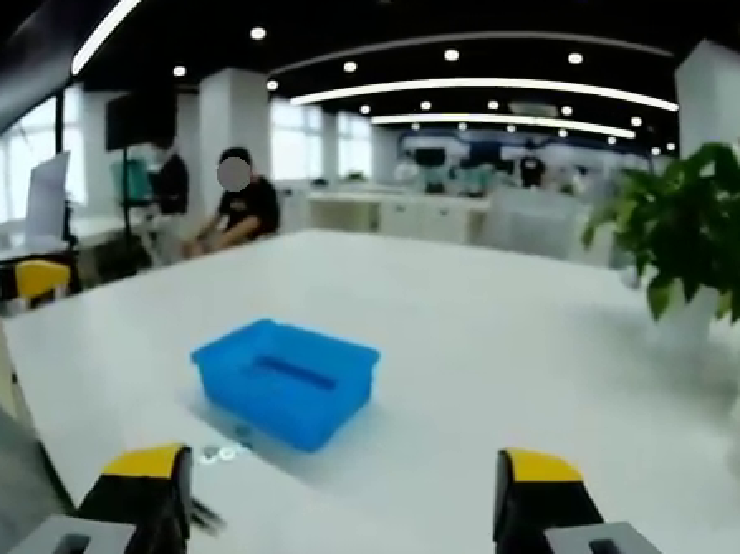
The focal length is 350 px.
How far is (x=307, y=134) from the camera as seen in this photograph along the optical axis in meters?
5.237

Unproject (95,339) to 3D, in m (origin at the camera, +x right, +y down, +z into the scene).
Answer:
(-0.443, 0.103, 0.436)

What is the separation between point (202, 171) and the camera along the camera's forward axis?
12.285 feet

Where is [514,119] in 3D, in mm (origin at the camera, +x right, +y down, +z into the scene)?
(2209, -2354, 4605)

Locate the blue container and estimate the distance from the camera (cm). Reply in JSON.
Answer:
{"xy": [287, 377], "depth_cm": 38.9}

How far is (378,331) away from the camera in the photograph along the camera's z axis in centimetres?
52.8

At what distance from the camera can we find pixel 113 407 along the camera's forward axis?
0.971 feet

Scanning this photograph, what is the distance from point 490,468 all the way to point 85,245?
2.284 metres

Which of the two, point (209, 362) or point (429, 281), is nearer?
point (209, 362)

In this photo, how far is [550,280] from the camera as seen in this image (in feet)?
2.635

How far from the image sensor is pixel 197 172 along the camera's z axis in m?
3.994

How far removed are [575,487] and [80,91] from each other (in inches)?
182.71

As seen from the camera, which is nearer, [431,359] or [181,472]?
[181,472]

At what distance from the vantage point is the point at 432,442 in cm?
30.0

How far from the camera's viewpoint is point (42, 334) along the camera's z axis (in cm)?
42.3

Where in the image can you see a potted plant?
[699, 240]

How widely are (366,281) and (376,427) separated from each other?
1.535ft

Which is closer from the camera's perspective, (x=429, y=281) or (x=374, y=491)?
(x=374, y=491)

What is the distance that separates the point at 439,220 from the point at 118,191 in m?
2.262
